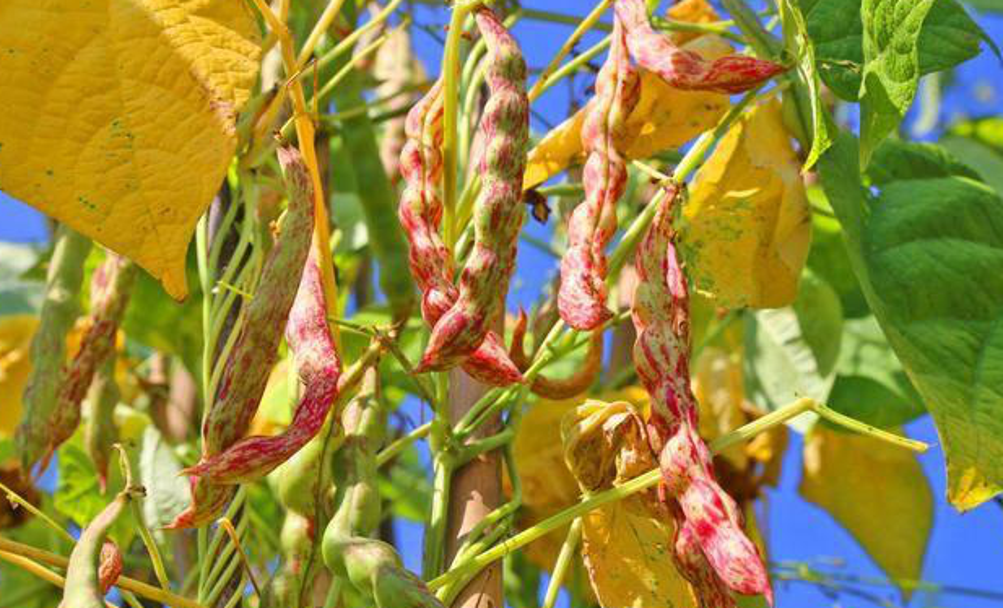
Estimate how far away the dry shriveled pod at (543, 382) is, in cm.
78.8
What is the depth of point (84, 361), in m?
0.94
